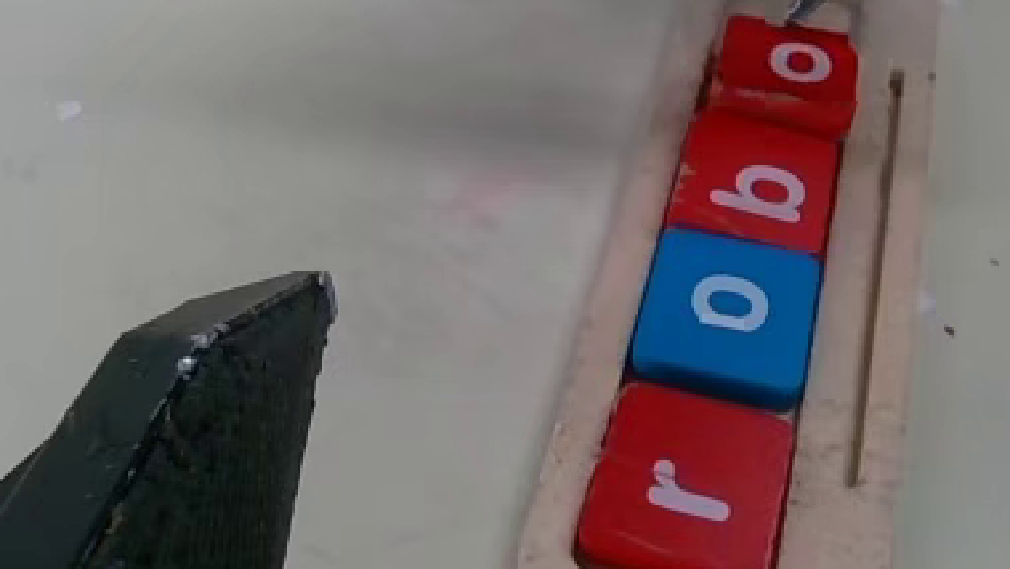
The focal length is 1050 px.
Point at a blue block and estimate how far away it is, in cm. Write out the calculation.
Pixel: (729, 307)
Edge pixels: (645, 299), (810, 337)
Size in pixels = sqrt((810 - 645)^2 + (337 - 299)^2) = 169 px
Actual size ≈ 2.9 cm
Distance = focal length * actual size / size in pixels = 1050 * 2.9 / 169 = 18.0 cm
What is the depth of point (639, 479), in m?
0.162
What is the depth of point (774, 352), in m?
0.178
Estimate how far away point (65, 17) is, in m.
0.223
